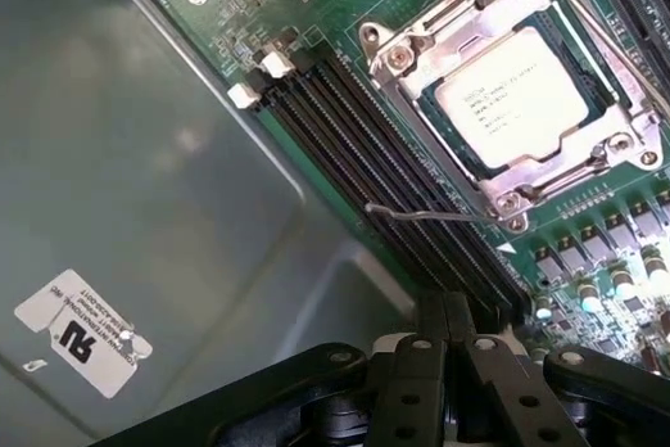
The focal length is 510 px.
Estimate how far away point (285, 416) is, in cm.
9.0
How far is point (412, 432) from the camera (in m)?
0.08
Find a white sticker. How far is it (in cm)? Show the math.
Location: (89, 333)
Opposite edges: (41, 289), (131, 375)
Apparent size = sqrt((131 - 41)^2 + (375 - 289)^2) = 124 px
Actual size ≈ 3.0 cm
Distance from the camera = focal length * actual size / apparent size = 510 * 3.0 / 124 = 12.3 cm
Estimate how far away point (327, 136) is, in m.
0.20
